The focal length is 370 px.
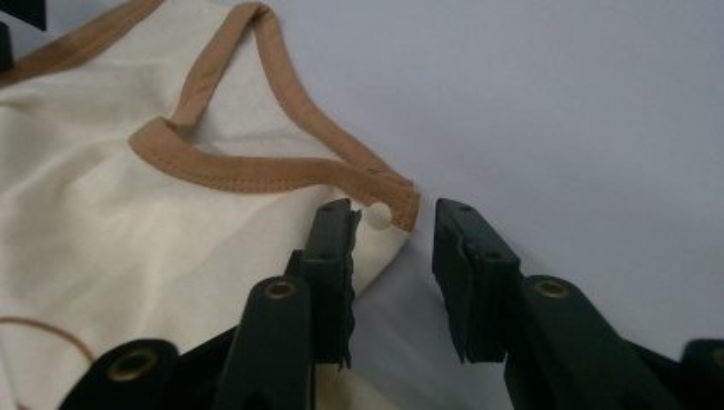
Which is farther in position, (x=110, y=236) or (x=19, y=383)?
(x=110, y=236)

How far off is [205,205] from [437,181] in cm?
8.1

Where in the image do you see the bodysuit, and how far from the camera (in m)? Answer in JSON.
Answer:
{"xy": [128, 224], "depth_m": 0.130}

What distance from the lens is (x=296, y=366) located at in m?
0.052

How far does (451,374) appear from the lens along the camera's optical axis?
0.356 ft

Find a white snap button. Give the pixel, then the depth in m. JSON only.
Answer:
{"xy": [381, 216], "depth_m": 0.113}

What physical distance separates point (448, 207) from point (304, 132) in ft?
0.234

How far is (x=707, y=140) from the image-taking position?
4.97 inches

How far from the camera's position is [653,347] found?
105mm

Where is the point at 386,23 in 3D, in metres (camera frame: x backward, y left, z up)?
(-0.165, -0.011, 0.081)

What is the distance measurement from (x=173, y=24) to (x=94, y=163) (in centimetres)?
7.9

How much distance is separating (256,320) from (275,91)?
0.118 m

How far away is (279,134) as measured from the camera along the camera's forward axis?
14.2 centimetres

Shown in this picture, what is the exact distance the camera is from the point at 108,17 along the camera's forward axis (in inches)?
7.09

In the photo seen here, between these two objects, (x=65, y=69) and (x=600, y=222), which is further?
(x=65, y=69)

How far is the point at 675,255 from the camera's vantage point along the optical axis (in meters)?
0.113

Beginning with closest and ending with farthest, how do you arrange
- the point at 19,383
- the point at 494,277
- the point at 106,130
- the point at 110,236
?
the point at 494,277, the point at 19,383, the point at 110,236, the point at 106,130

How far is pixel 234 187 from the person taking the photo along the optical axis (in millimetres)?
129

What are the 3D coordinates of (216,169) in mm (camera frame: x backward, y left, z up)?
(-130, 51, 12)
